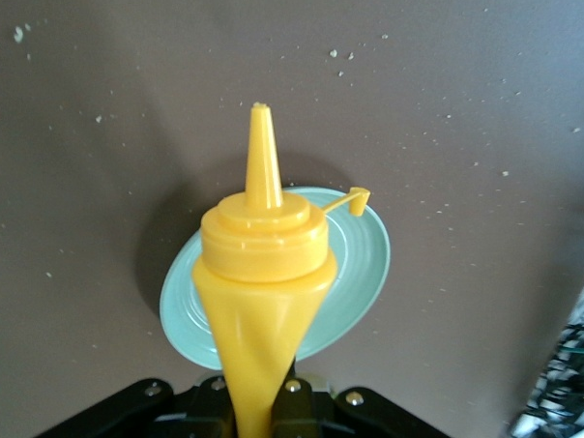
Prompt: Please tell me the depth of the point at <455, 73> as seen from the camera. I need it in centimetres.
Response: roughly 28.6 cm

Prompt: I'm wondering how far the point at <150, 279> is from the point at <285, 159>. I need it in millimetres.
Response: roughly 138 mm

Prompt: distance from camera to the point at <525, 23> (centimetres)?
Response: roughly 28.4 cm

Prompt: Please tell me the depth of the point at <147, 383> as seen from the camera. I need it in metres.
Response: roughly 0.115 m

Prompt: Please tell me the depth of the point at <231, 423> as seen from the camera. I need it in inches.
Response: roughly 3.9 in

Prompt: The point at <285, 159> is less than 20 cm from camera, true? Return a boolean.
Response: false

